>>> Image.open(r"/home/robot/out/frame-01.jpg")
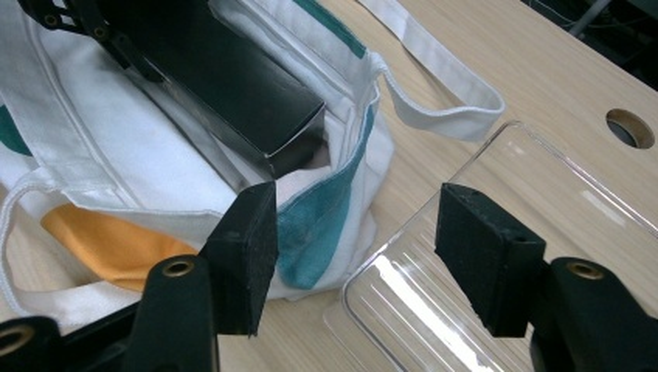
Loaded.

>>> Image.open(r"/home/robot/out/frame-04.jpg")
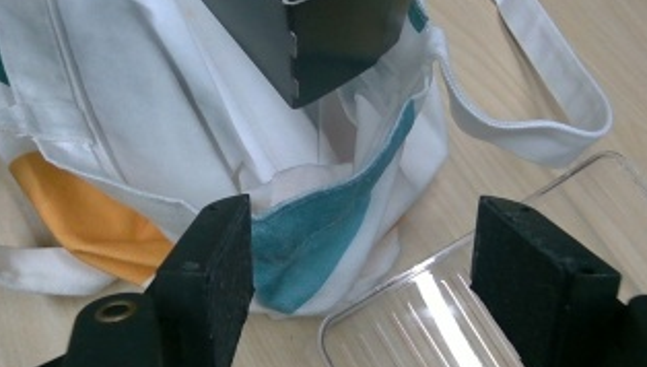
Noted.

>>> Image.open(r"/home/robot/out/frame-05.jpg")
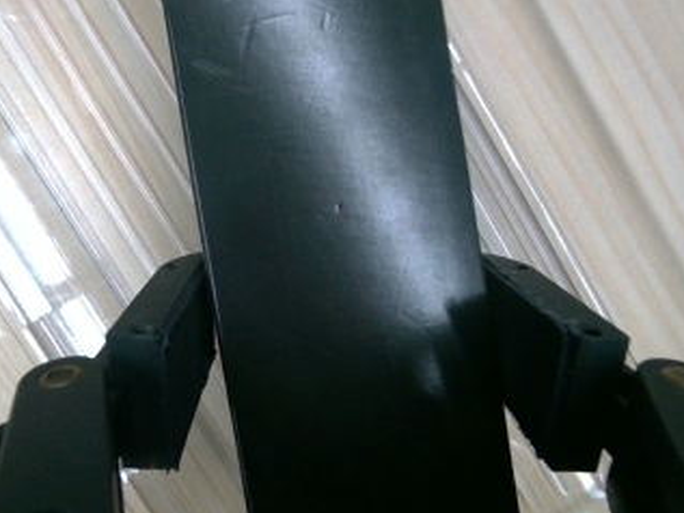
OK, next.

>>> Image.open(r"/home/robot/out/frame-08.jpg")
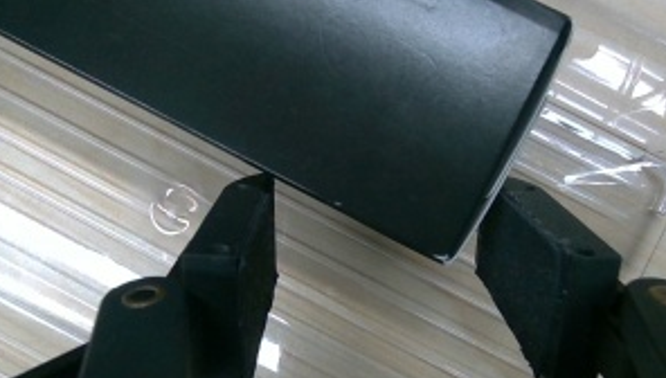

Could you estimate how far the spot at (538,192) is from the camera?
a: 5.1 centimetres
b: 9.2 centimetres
b
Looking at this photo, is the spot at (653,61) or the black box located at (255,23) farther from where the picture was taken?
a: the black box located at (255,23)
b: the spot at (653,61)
b
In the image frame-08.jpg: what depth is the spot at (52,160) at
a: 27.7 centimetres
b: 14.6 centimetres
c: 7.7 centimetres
b
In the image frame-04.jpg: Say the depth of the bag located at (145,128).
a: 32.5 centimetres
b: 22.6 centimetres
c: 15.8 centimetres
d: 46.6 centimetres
b
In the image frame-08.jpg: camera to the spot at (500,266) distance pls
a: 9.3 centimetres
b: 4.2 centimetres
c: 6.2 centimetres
a
